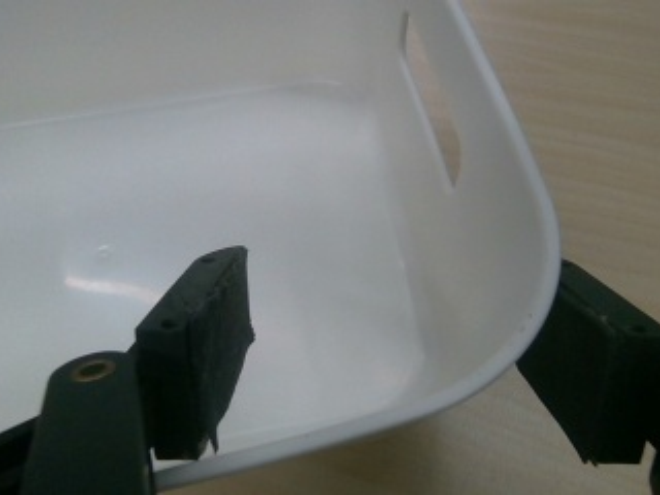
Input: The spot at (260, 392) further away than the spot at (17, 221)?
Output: Nope.
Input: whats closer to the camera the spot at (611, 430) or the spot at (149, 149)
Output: The spot at (611, 430).
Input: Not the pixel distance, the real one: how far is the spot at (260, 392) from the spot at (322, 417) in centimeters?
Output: Approximately 2.5 centimeters.
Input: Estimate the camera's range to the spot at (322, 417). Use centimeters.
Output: Approximately 15.2 centimeters.
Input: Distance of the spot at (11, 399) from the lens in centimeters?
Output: Approximately 16.6 centimeters.
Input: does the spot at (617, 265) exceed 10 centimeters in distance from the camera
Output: Yep.
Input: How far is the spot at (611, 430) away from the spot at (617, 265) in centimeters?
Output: Approximately 13.7 centimeters.
